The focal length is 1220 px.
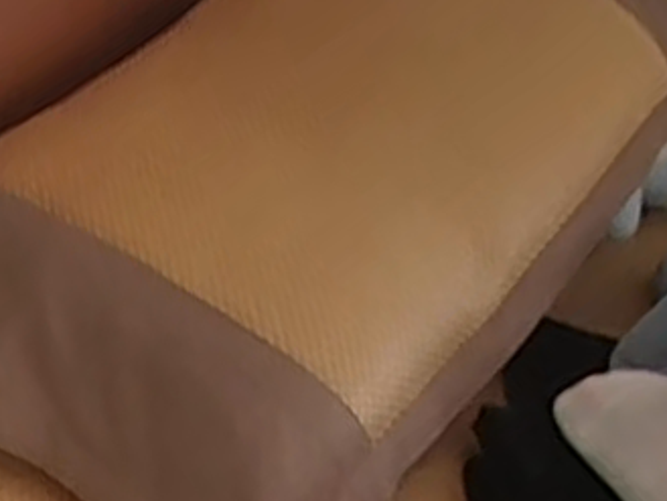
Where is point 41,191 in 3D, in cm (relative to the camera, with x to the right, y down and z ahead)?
(-19.4, -4.0, 80.6)

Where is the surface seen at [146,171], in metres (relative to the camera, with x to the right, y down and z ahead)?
(-0.122, -0.052, 0.802)

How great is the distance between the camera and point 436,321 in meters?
0.786

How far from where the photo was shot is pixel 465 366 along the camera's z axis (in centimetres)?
79.1

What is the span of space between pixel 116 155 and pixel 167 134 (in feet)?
0.120

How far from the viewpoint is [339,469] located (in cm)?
69.1

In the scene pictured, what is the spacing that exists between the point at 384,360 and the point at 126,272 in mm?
166

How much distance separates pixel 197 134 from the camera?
0.813 meters

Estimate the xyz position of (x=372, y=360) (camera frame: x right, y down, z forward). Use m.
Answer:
(0.023, 0.067, 0.751)

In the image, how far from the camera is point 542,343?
2.808 feet

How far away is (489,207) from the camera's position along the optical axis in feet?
2.719

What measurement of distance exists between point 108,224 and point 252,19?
0.201m

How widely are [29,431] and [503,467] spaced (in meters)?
0.300

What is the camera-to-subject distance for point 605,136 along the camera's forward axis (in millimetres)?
901

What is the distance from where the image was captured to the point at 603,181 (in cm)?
90.9

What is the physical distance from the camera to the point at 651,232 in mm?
1008
